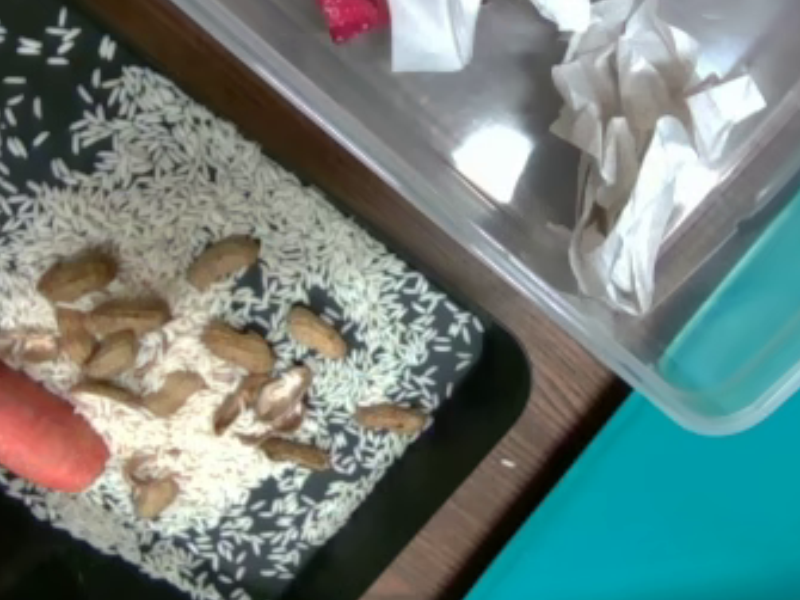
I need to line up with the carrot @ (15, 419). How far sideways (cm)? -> left: 15.3
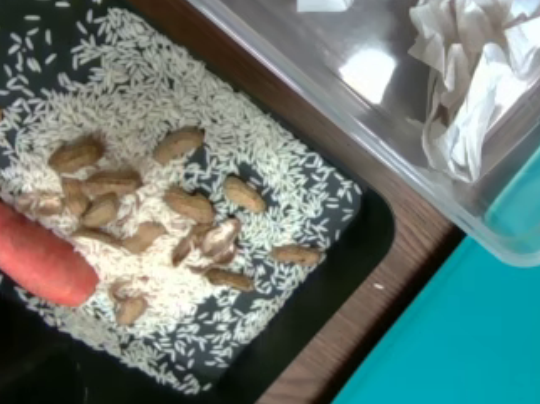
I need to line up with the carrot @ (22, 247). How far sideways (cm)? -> left: 15.8
